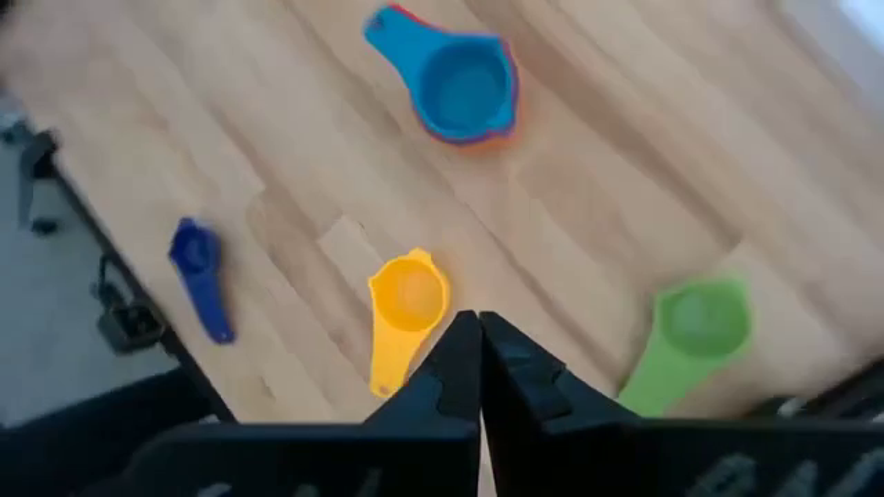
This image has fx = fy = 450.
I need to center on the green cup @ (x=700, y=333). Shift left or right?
right
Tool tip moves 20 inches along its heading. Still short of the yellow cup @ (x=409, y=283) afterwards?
No
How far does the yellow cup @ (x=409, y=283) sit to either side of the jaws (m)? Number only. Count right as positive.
-0.035
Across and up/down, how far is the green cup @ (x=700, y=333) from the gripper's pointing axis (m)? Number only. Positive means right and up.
0.177, -0.111
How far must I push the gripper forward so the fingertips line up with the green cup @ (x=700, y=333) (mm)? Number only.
180
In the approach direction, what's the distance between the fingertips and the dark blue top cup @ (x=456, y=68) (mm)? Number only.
262
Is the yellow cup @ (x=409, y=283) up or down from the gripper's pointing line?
down
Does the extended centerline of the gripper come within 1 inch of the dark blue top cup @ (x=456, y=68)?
No
